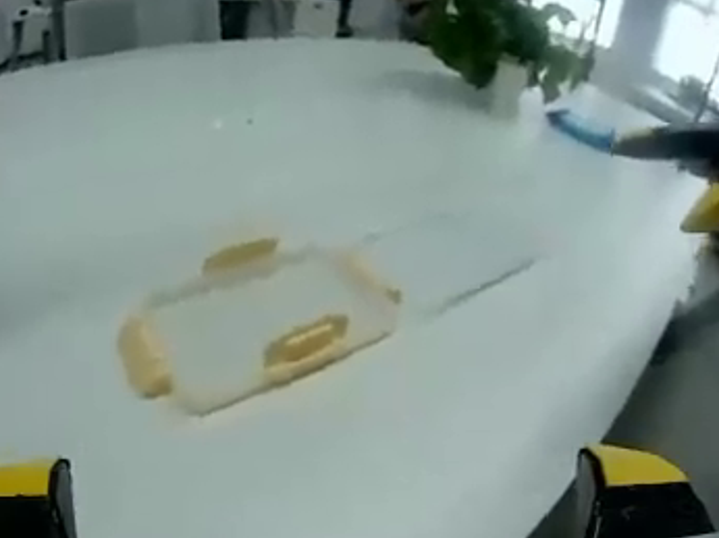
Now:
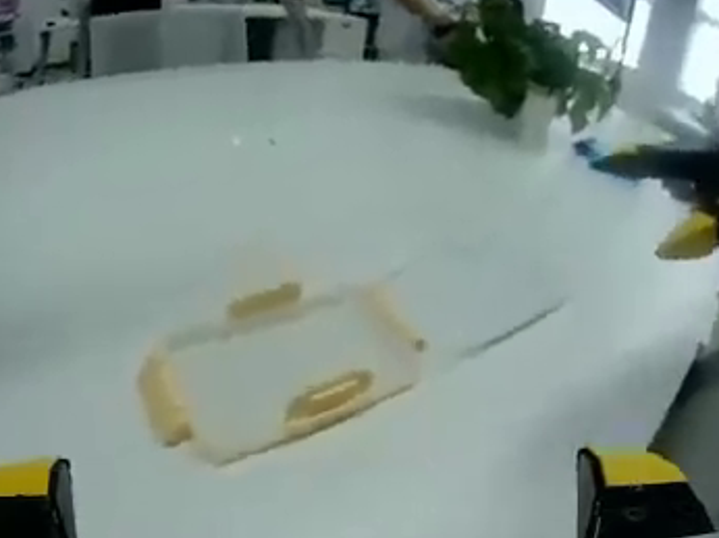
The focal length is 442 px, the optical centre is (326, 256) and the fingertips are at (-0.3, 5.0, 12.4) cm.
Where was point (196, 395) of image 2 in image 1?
[174, 349]
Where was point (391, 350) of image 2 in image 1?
[366, 300]
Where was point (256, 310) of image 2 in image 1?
[231, 264]
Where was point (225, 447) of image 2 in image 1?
[205, 398]
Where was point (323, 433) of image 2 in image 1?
[302, 380]
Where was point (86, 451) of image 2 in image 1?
[68, 411]
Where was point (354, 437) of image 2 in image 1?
[333, 386]
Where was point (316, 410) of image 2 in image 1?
[293, 355]
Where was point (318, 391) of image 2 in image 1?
[294, 335]
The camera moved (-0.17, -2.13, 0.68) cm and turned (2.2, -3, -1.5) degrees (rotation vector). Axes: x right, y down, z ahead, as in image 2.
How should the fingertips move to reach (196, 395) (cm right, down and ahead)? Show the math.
Match in image 1: (174, 349)
Lens distortion: too large to triangulate
Depth ≈ 27.7 cm
Right of the camera ≈ -8.7 cm
Down from the camera ≈ 9.4 cm
From the fingertips = (right, down, depth) - fingertips = (-8.7, 9.4, 27.7) - (-0.3, 5.0, 12.4) = (-8.4, 4.4, 15.3) cm
Between the fingers? no
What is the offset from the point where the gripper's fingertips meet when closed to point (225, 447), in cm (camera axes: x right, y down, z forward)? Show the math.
Match in image 1: (205, 398)
Lens distortion: too large to triangulate
Depth ≈ 24.8 cm
Right of the camera ≈ -6.2 cm
Down from the camera ≈ 11.8 cm
From the fingertips = (right, down, depth) - fingertips = (-6.2, 11.8, 24.8) - (-0.3, 5.0, 12.4) = (-5.9, 6.8, 12.4) cm
Between the fingers? no
